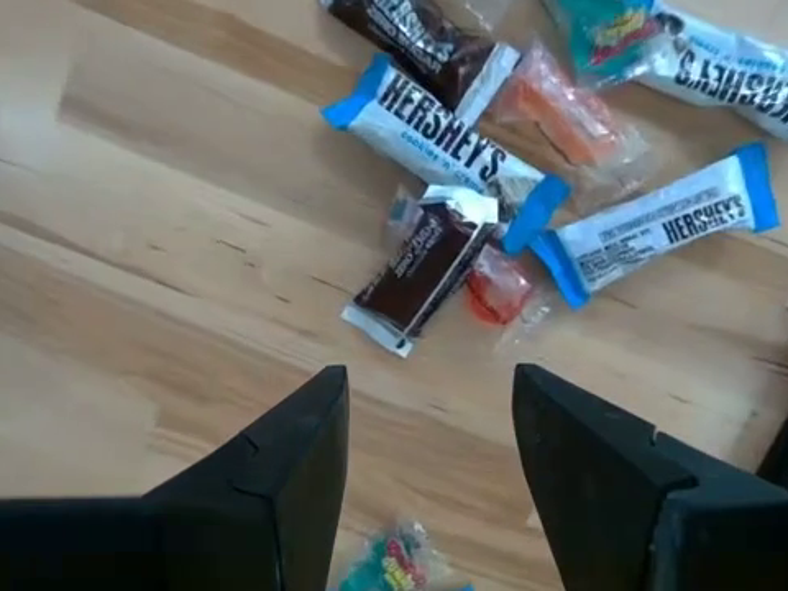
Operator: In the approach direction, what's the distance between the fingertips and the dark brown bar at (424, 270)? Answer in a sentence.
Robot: The approach depth from the fingertips to the dark brown bar at (424, 270) is about 0.10 metres.
